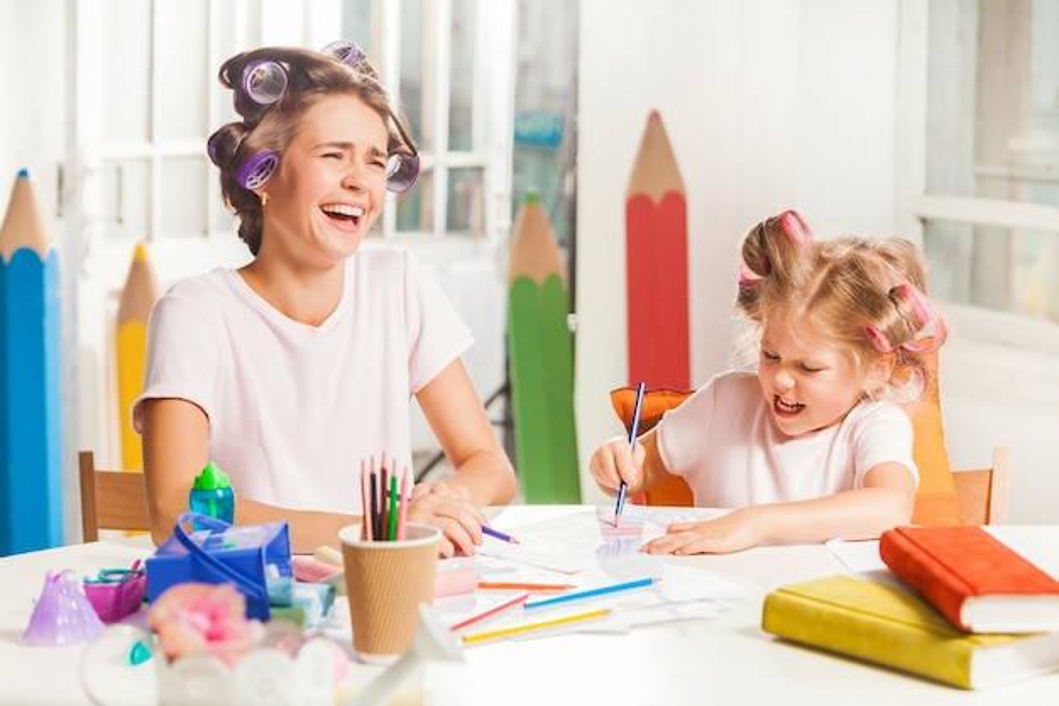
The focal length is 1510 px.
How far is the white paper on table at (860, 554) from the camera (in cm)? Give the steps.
Edges: (825, 548), (879, 548)
Real span across the line of sight: about 5.5 cm
Apparent span = 879 - 825 = 54 px
Distance from the camera = focal length * real span / apparent span = 1510 * 5.5 / 54 = 153.8 cm
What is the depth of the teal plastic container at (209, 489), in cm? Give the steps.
Edges: (211, 461), (211, 518)
Real span across the line of sight: about 5.6 cm
Apparent span = 518 - 461 = 57 px
Distance from the camera = focal length * real span / apparent span = 1510 * 5.6 / 57 = 148.4 cm
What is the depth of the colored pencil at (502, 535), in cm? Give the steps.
Edges: (480, 528), (518, 542)
Real span across the line of sight: about 4.2 cm
Apparent span = sqrt((518 - 480)^2 + (542 - 528)^2) = 40 px
Distance from the camera = focal length * real span / apparent span = 1510 * 4.2 / 40 = 158.6 cm
